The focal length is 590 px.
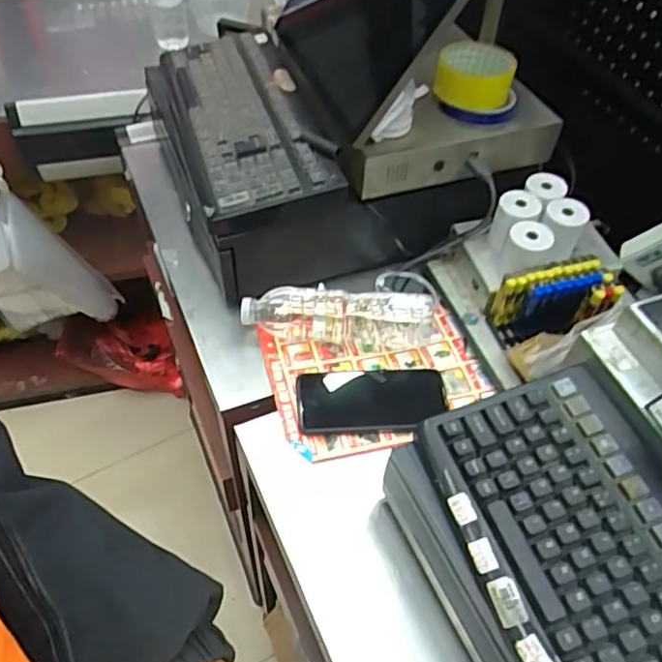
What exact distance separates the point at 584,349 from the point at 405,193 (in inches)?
11.24

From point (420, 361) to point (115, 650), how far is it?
465 mm

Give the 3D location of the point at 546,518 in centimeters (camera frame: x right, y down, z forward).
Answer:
(16.0, 14.0, 43.6)

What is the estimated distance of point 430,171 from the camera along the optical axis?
2.235ft

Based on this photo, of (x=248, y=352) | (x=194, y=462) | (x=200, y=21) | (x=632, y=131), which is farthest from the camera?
(x=194, y=462)

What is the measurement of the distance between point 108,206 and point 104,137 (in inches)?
13.64

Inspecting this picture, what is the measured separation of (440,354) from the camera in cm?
69.5

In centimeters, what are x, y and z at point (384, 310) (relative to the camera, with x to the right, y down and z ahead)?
(6.1, -2.3, 68.3)

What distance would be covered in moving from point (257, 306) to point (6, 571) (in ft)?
1.510

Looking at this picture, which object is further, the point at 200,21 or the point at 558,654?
the point at 200,21

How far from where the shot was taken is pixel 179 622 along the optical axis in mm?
317

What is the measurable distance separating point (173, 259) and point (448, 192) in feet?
1.188

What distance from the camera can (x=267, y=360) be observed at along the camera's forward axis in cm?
68.6

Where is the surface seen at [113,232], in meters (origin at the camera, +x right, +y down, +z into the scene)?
(-0.505, -0.227, 1.363)

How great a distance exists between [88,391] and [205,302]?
103.1 centimetres

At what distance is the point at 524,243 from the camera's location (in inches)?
26.44

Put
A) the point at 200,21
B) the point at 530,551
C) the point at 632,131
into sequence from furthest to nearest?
the point at 200,21
the point at 632,131
the point at 530,551

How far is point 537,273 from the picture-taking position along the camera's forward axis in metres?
0.652

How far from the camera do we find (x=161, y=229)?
0.872 meters

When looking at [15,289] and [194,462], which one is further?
[194,462]

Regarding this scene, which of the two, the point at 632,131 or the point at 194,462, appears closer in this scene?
the point at 632,131

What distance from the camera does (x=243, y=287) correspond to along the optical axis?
0.724 meters

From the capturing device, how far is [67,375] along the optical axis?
62.70 inches
